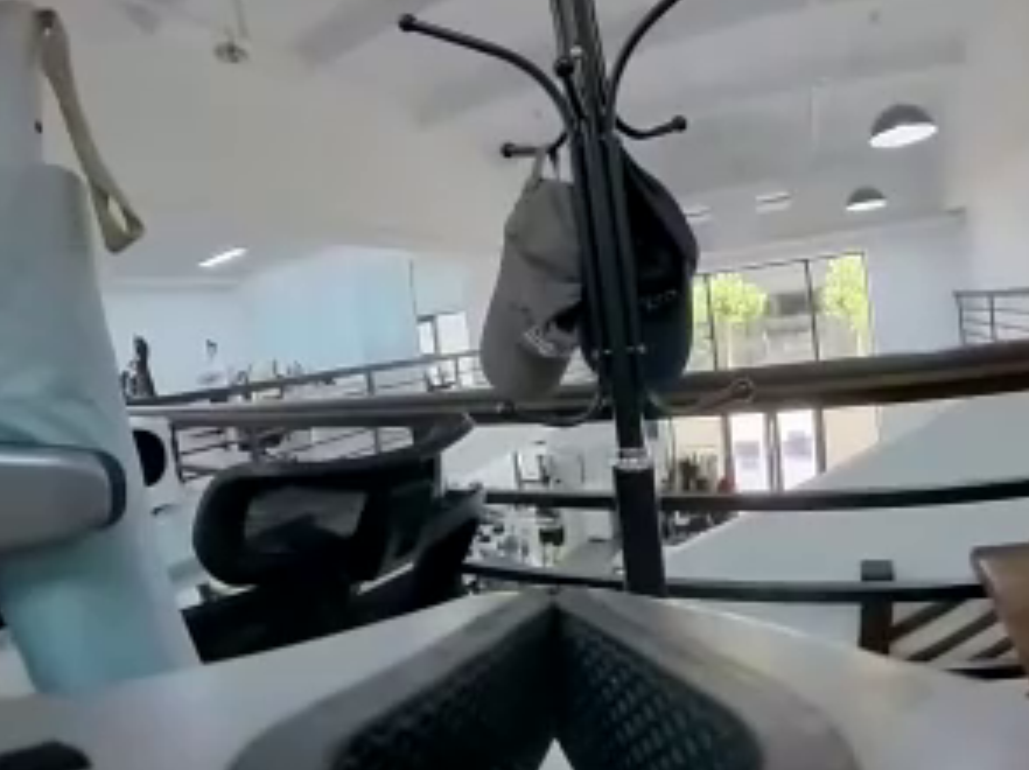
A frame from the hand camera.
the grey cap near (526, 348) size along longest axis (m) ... 0.241
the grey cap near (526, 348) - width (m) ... 0.091
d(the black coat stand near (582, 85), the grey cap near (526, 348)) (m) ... 0.286
